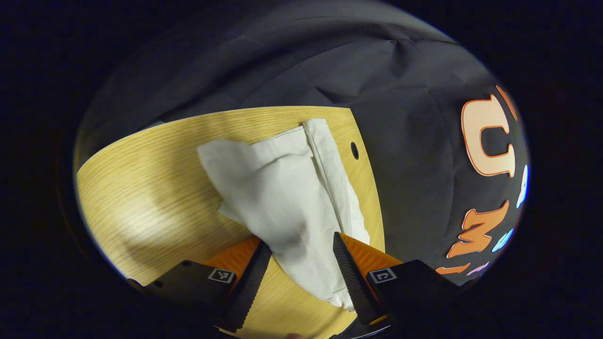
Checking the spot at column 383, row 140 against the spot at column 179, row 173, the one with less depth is the spot at column 179, row 173.
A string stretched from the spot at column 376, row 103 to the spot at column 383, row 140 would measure 14.6 cm.
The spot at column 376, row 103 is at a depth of 41.3 cm.
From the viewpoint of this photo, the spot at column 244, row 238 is 12.5 cm away.
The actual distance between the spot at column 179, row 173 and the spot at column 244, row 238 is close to 8.9 cm.
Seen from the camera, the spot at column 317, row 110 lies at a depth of 29.4 cm.
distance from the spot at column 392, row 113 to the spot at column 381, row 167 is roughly 22.8 cm
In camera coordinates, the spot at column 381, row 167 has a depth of 50.9 cm.
